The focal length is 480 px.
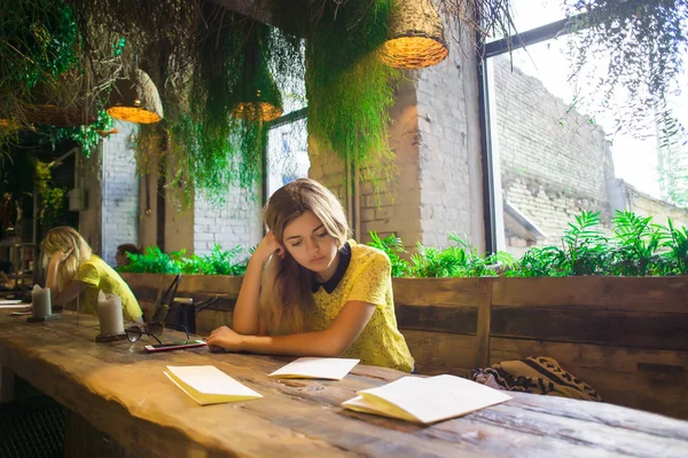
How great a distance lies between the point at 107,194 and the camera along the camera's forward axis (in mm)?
6422

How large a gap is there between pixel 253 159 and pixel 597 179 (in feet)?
6.70

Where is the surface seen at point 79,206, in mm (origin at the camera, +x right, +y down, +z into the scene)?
(-3664, -310, 6617)

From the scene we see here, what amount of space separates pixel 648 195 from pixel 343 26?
1.90 m

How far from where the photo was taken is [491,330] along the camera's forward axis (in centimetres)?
169

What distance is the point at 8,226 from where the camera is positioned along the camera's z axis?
6977 millimetres

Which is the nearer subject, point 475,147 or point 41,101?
point 41,101

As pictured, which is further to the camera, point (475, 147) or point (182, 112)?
point (475, 147)

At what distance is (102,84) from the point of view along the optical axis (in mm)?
2146

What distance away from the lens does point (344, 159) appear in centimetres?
222

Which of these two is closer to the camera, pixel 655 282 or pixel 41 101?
pixel 655 282

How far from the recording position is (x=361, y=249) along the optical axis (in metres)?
1.63

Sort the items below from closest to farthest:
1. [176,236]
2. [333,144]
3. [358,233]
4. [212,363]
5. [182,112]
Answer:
1. [212,363]
2. [333,144]
3. [182,112]
4. [358,233]
5. [176,236]

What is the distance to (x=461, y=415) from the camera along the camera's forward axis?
771mm

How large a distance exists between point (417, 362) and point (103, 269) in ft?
6.54

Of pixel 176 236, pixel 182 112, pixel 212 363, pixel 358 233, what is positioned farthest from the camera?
pixel 176 236

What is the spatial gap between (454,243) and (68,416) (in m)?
2.29

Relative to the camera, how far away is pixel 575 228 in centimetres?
173

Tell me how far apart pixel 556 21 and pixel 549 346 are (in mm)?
2164

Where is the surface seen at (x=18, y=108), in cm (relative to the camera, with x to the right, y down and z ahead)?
(-118, -44, 173)

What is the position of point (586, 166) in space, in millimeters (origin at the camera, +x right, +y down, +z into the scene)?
(1504, -388, 2961)

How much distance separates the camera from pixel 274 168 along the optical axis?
2.70 meters

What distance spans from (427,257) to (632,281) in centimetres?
89
